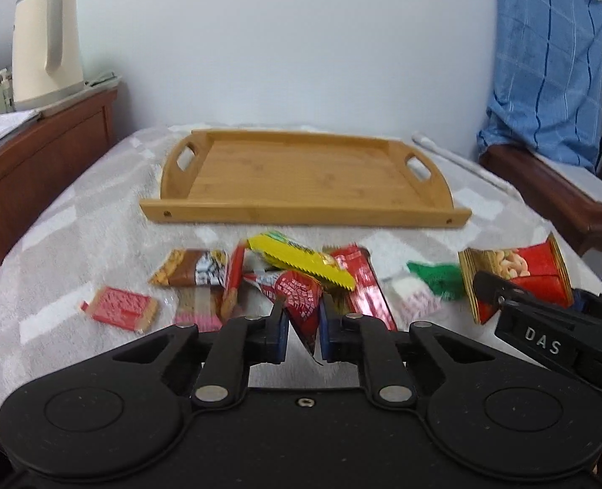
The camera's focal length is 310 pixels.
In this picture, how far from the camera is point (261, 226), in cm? 32.9 centimetres
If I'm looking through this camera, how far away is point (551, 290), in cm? 16.7 centimetres
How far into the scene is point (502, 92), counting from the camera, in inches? 23.3 inches
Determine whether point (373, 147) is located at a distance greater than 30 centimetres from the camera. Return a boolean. true
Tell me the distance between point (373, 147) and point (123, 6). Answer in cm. 68.6 centimetres
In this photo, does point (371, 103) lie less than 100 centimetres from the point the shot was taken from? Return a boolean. true
